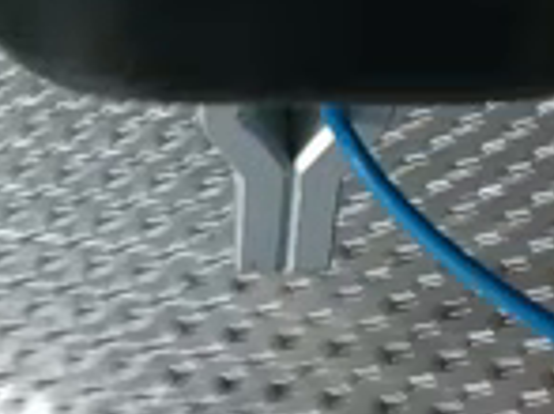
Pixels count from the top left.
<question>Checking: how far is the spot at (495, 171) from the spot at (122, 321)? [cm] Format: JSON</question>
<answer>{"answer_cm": 15.9}</answer>
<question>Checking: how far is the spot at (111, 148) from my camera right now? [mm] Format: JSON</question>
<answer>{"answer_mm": 472}</answer>
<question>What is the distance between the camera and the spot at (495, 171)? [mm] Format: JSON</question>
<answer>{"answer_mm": 460}</answer>
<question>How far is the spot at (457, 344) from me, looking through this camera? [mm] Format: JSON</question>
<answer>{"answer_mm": 435}</answer>
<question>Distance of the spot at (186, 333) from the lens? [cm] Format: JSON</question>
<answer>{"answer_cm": 44.3}</answer>
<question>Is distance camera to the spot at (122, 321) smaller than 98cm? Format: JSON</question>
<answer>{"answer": true}</answer>
